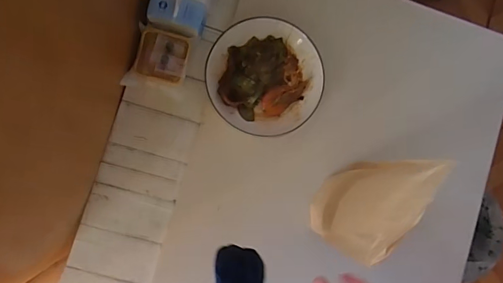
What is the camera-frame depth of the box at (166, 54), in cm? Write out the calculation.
Opposite edges: (138, 48), (187, 61)
Actual span across the view ≈ 8.5 cm
Span in the image = √((187 − 138)² + (61 − 48)²) = 51 px
Focal length ≈ 380 px
Distance from the camera = focal length × actual span / span in the image = 380 × 8.5 / 51 = 63.3 cm
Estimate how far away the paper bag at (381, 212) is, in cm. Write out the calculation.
Opposite edges: (311, 225), (452, 162)
Actual span across the view ≈ 22.5 cm
Span in the image = √((452 − 311)² + (225 − 162)²) = 154 px
Distance from the camera = focal length × actual span / span in the image = 380 × 22.5 / 154 = 55.5 cm
